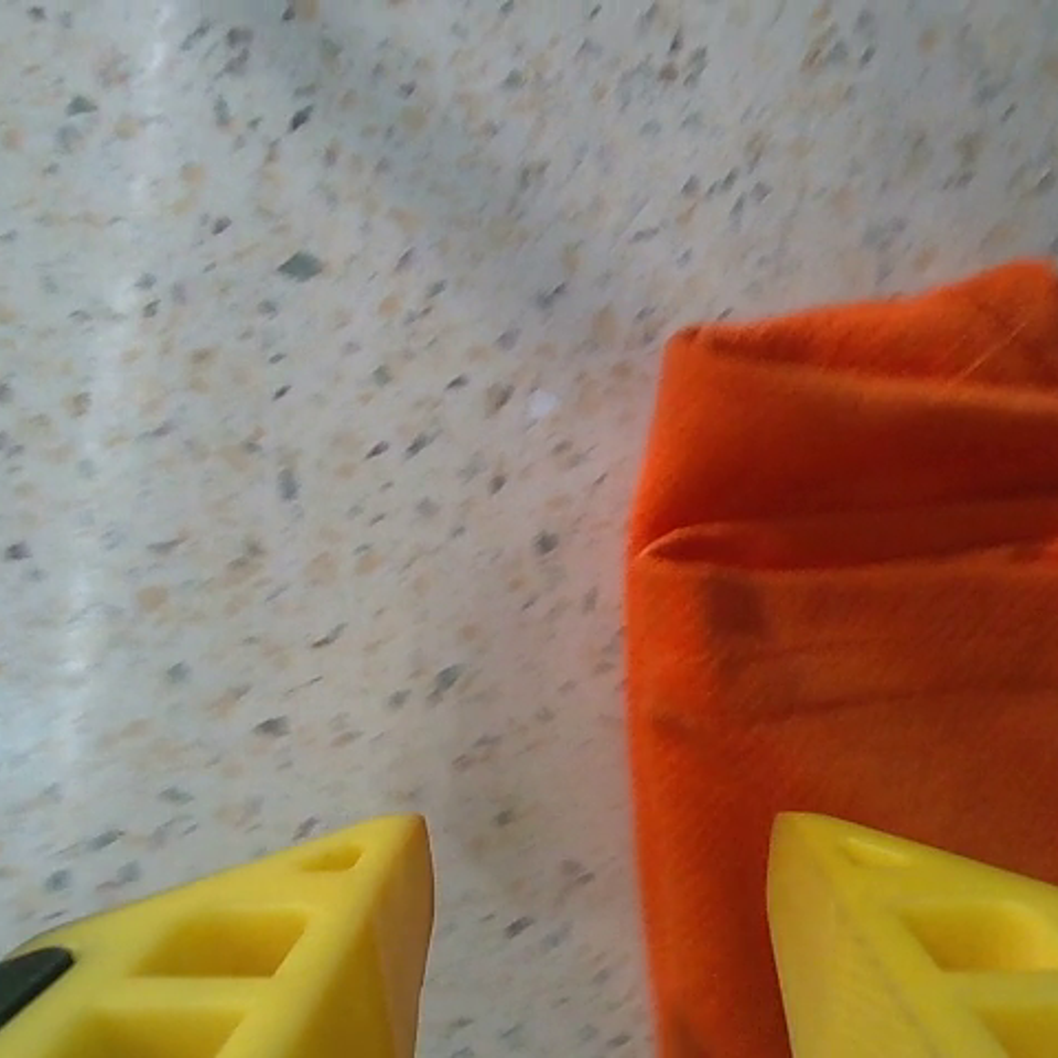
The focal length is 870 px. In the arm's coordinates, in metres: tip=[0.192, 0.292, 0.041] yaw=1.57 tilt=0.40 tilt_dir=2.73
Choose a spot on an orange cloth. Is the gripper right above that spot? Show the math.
Orange cloth: pixel (959, 549)
Where the gripper would land: (563, 760)
Offset right in the image ≈ 0.055 m
Offset up in the image ≈ 0.030 m
Image right, in the arm's axes = (cos(yaw), sin(yaw)) = (cos(1.57), sin(1.57)) = (0.001, 1.000)
Image up, in the arm's axes = (-sin(yaw), cos(yaw)) = (-1.000, 0.001)
Move = offset right · image right + offset up · image up = 0.055 · (0.001, 1.000) + 0.030 · (-1.000, 0.001) = (-0.030, 0.055) m
Goal = tip + move = (0.192, 0.292) + (-0.030, 0.055) = (0.162, 0.347) m
Distance to move = √((-0.030)² + 0.055²) = 0.063 m
Lined up (within 0.02 m)? 0.063 ≥ 0.02, so no
